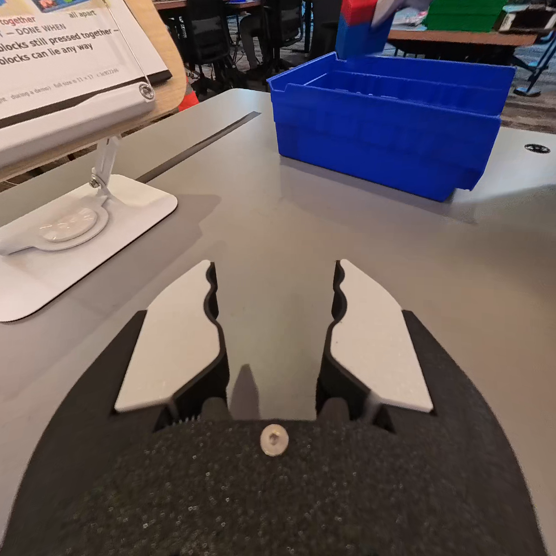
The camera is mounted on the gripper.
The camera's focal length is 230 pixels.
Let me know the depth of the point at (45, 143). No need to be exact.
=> About 7 in from the camera.
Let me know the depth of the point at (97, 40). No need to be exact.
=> About 8 in from the camera.
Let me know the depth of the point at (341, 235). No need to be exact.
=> About 11 in from the camera.
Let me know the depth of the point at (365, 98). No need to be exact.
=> About 11 in from the camera.
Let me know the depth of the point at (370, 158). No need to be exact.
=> About 12 in from the camera.
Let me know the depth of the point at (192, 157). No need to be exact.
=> About 16 in from the camera.
